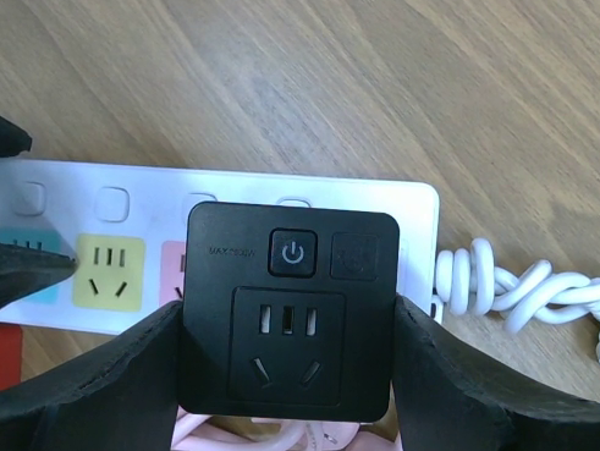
d(the spot at pixel column 161, row 73, the spot at pixel column 76, row 76) (mm) ... 47
the spot at pixel column 589, row 1 distance to camera (mm) ... 224
viewer distance to the spot at pixel column 488, row 251 (mm) ... 200
nearest pick (the spot at pixel column 467, row 165, the spot at pixel column 510, row 373) ... spot at pixel column 510, row 373
the spot at pixel column 278, row 441 camera range (mm) ... 199
